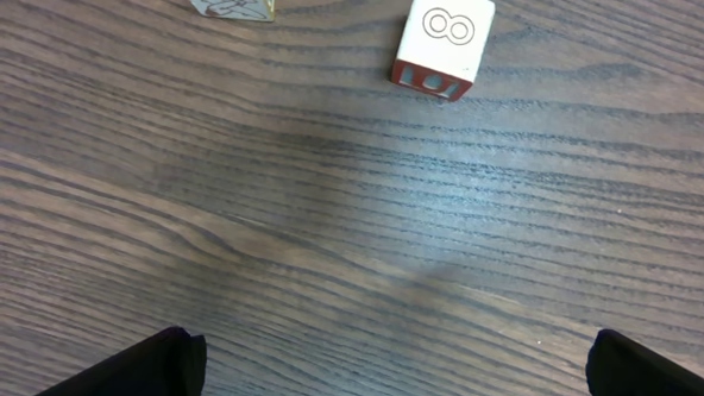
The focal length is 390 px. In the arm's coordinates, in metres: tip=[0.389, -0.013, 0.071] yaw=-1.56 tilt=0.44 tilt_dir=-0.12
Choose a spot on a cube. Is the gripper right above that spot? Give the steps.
Cube: at (447, 27)
Going straight down, the gripper lands at: (369, 288)
Offset right in the image ≈ 0.026 m
Offset up in the image ≈ 0.102 m
Image right, in the arm's axes = (cos(yaw), sin(yaw)) = (cos(-1.56), sin(-1.56)) = (0.011, -1.000)
Image up, in the arm's axes = (-sin(yaw), cos(yaw)) = (1.000, 0.011)
Move = offset right * image right + offset up * image up = 0.026 * (0.011, -1.000) + 0.102 * (1.000, 0.011) = (0.102, -0.025) m
Goal = tip + move = (0.389, -0.013) + (0.102, -0.025) = (0.491, -0.038) m
Length of the move = sqrt(0.102^2 + (-0.025)^2) = 0.105 m
Lined up (within 0.02 m)? 0.105 >= 0.02, so no
